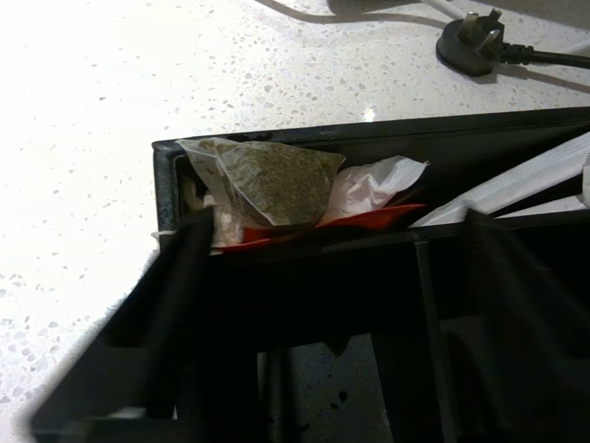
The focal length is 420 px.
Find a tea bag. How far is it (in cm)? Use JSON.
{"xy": [268, 178], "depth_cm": 11.7}
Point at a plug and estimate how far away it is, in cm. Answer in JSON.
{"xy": [469, 46], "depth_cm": 26.0}
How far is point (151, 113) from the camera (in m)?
0.231
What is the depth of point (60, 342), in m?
0.189
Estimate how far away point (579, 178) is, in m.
0.156
